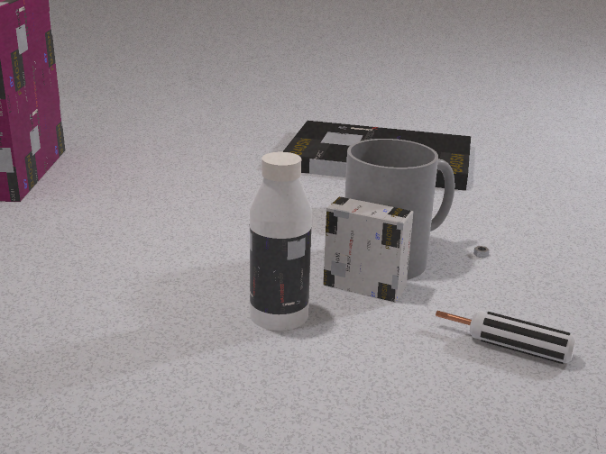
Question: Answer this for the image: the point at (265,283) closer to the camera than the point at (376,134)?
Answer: Yes.

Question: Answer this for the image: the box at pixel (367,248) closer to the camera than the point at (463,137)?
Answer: Yes.

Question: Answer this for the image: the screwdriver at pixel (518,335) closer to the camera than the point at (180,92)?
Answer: Yes.

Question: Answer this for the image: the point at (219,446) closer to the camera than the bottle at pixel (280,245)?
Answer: Yes.

